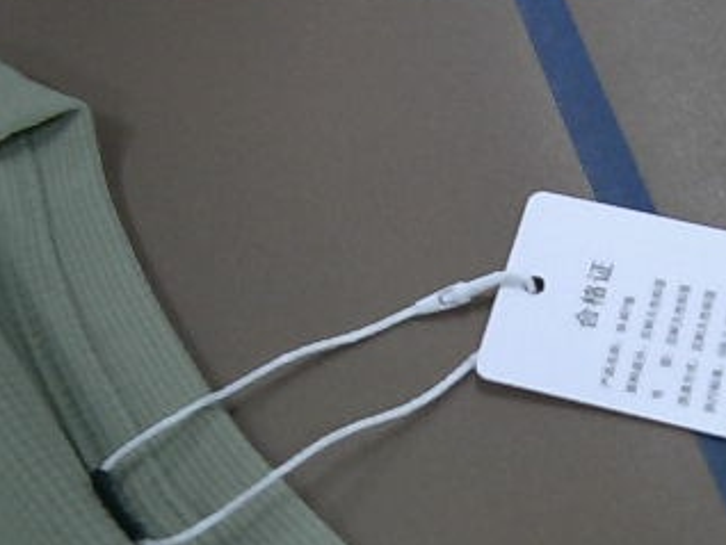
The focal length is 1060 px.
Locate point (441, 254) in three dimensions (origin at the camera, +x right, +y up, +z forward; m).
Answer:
(0.015, 0.004, 0.205)

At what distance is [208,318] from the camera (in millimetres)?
211

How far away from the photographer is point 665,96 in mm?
210

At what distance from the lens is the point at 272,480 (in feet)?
0.619

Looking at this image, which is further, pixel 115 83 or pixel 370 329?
pixel 115 83

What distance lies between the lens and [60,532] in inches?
7.29

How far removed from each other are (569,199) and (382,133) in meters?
0.043

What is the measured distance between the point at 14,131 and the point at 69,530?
0.315 ft

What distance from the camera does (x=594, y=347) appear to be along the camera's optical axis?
0.187 metres

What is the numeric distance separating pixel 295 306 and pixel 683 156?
0.081 metres

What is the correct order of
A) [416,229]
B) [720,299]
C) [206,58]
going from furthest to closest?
[206,58]
[416,229]
[720,299]

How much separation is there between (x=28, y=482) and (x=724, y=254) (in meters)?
0.131

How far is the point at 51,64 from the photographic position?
25.5 centimetres

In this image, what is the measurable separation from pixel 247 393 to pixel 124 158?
0.215 feet

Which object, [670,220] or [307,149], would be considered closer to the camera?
[670,220]

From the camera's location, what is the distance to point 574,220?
0.657 ft

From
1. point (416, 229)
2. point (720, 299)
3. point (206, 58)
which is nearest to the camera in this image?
point (720, 299)

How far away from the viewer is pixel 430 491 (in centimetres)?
18.2

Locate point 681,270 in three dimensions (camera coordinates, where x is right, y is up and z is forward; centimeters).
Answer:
(5.9, 0.1, 19.0)

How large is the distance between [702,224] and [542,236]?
0.030m

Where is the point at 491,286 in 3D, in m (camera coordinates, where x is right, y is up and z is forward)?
(0.024, -0.002, 0.197)

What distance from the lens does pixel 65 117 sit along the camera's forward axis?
0.244m

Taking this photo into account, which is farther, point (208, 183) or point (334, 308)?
point (208, 183)
